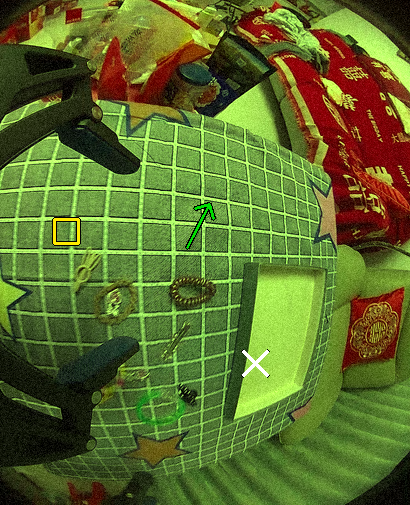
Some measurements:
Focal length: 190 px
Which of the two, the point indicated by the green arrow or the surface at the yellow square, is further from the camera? The point indicated by the green arrow is the farther one.
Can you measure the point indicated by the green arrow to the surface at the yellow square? Roughly 19.6 cm.
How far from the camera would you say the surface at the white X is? The depth is 30.2 cm.
